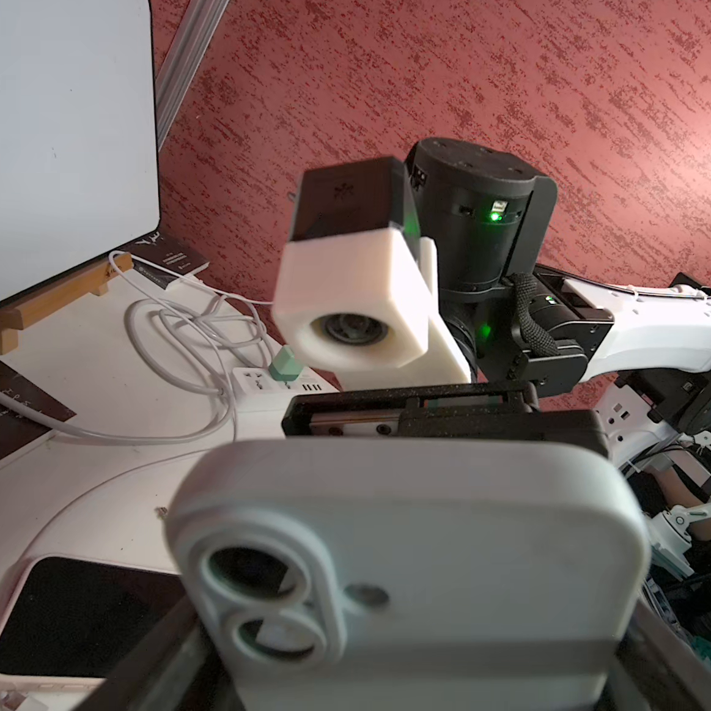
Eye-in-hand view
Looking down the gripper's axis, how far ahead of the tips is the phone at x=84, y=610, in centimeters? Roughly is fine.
11 cm
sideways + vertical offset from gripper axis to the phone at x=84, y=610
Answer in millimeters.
223 mm left and 194 mm down
